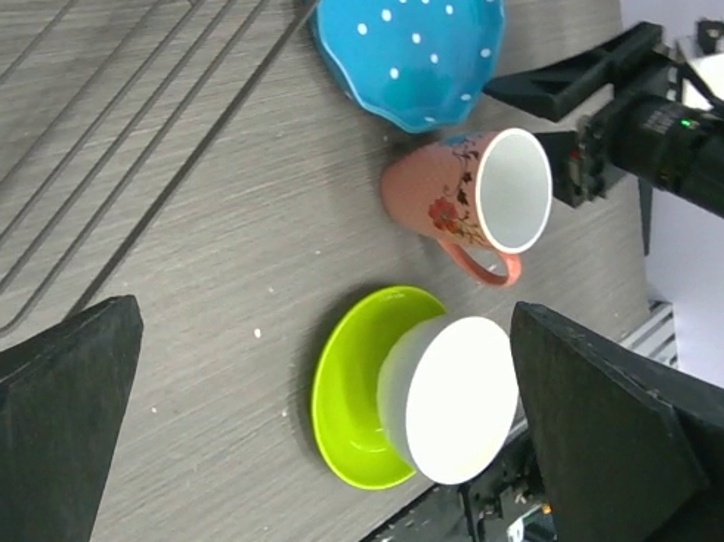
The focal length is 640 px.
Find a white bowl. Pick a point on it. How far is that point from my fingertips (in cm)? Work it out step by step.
Where the fingertips would meet: at (320, 308), depth ≈ 14.9 cm
White bowl: at (445, 378), depth ≈ 43.7 cm
Forward = object depth − fingertip depth = 43.7 − 14.9 = 28.8 cm
Right of the fingertips ≈ 7.9 cm
Down from the fingertips ≈ 8.4 cm
Distance = √(forward² + right² + down²) = √(28.8² + 7.9² + 8.4²) = 31.0 cm
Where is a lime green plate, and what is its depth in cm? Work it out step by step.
Location: (353, 445)
Edge pixels: (352, 485), (391, 286)
Span in pixels = √((391 − 352)² + (485 − 286)²) = 203 px
Physical span ≈ 14.5 cm
Distance = focal length × physical span ÷ span in pixels = 640 × 14.5 ÷ 203 = 45.7 cm
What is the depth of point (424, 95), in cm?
49.1
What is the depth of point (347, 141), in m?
0.46
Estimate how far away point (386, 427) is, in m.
0.43
